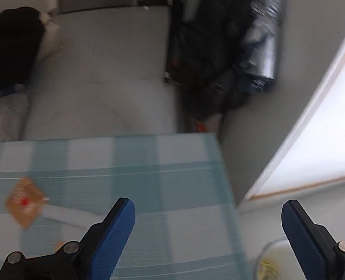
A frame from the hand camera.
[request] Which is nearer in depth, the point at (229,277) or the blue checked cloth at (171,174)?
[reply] The point at (229,277).
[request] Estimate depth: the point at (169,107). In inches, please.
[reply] 41.4 inches.
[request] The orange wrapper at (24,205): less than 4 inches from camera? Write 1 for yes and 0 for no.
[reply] 0
